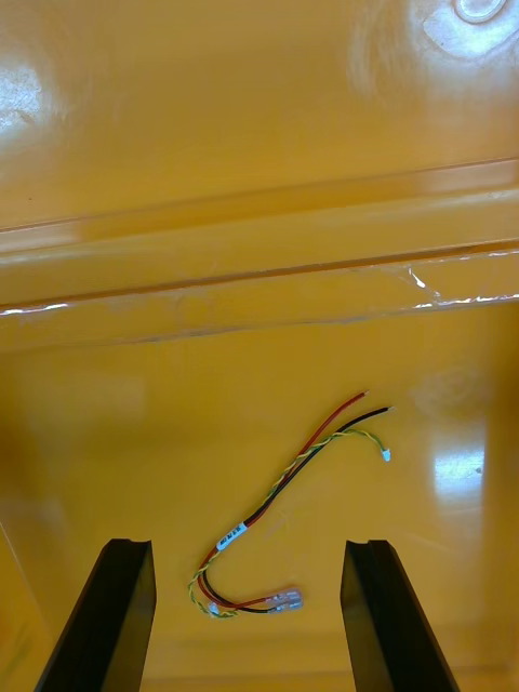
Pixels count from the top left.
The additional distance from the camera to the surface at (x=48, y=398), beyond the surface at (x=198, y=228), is 96 mm.
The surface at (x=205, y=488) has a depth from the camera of 230 mm.
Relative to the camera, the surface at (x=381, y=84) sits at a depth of 159 mm.
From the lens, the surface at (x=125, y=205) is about 179 mm away.
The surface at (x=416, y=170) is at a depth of 169 mm.
